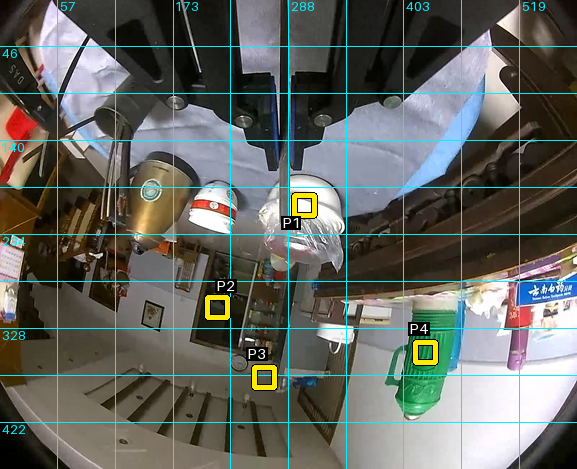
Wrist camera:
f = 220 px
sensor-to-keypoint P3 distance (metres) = 3.77
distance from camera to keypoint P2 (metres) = 4.46
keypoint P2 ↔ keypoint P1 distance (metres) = 4.77
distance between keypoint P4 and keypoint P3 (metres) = 4.57
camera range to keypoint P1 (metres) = 0.40
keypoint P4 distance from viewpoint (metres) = 0.37
